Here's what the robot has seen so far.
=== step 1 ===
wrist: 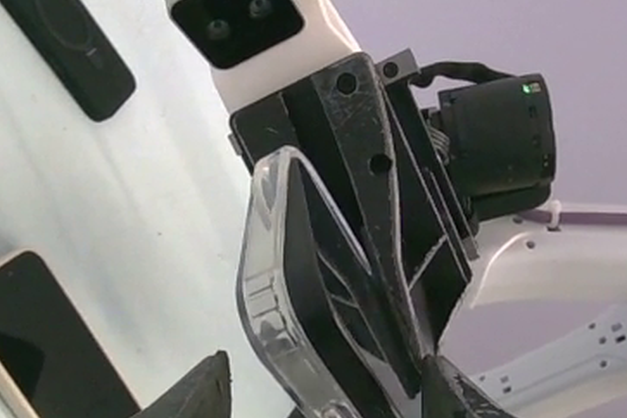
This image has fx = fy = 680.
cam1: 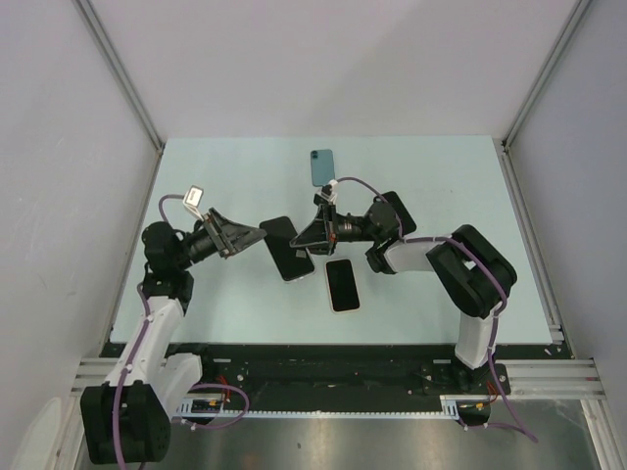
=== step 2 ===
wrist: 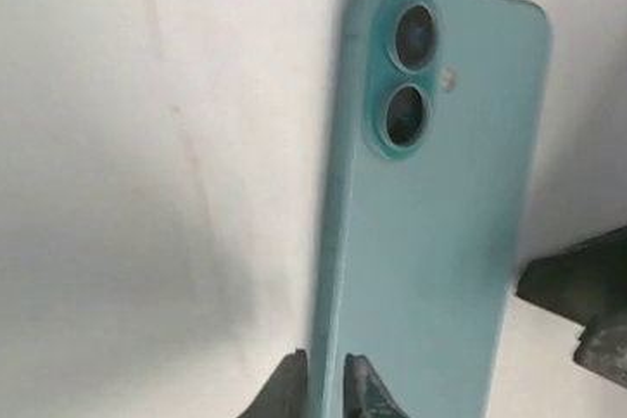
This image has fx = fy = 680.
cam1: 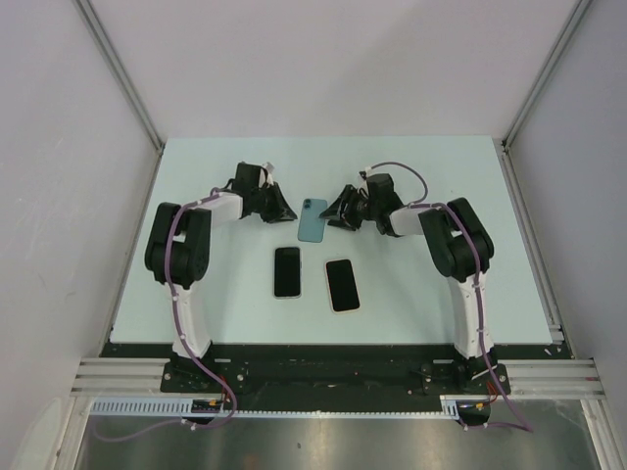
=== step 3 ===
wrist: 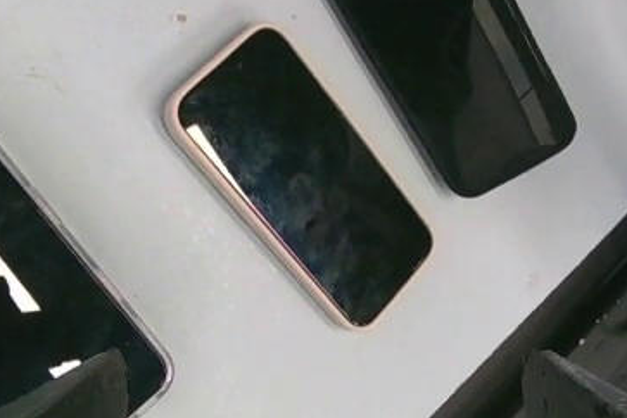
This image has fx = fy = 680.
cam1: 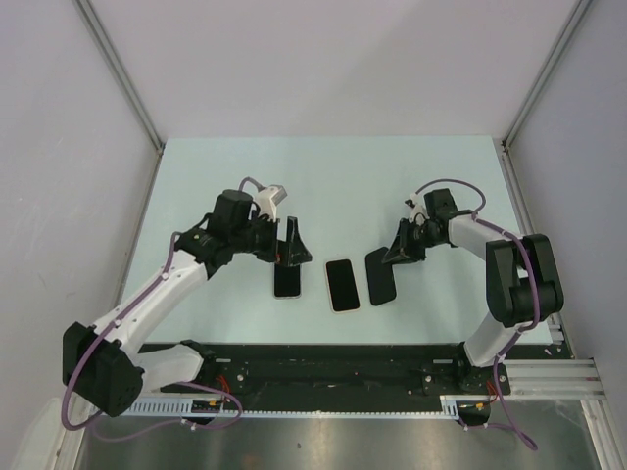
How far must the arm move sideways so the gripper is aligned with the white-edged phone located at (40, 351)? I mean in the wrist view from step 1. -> Just about 16.4cm left.
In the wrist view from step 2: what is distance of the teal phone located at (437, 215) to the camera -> I'd say 19.4cm.
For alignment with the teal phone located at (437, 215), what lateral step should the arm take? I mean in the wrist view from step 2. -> That's 3.3cm right.
